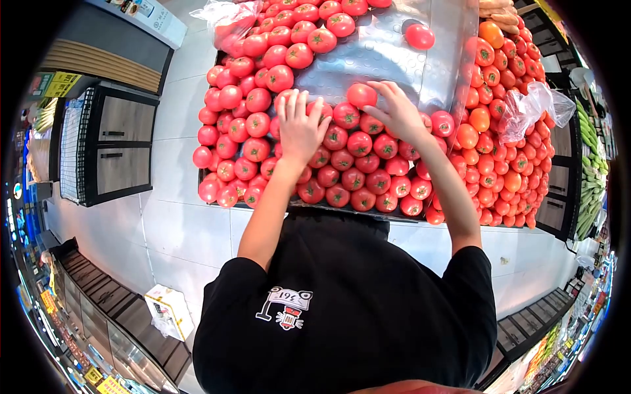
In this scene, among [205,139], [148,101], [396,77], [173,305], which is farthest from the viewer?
[173,305]

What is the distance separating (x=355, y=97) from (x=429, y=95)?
21.0 cm

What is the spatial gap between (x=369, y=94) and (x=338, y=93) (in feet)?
0.289

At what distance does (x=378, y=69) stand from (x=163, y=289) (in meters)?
2.507

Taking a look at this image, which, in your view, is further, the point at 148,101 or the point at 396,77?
the point at 148,101

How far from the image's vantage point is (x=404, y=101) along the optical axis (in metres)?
0.355

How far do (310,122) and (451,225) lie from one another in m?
0.385

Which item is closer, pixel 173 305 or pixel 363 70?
pixel 363 70

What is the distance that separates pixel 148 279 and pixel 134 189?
117.9cm

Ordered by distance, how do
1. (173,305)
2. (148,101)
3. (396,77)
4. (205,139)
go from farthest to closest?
(173,305) → (148,101) → (205,139) → (396,77)

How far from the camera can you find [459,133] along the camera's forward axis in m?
0.393

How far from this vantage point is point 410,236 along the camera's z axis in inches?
61.11

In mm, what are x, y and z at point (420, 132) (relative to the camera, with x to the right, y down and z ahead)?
(215, -150, 350)

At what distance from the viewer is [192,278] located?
5.294 feet

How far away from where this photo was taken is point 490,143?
373 millimetres

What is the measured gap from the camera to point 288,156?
0.431 metres

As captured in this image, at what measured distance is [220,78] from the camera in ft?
1.451

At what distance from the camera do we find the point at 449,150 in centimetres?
44.2

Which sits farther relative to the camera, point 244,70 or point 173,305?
point 173,305

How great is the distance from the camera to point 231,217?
1.511 meters

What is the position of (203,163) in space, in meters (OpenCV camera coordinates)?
(-0.335, -0.127, 0.530)

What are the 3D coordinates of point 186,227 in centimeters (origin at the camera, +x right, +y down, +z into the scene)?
(-119.5, 19.8, 160.7)

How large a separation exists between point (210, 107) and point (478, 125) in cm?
74.9
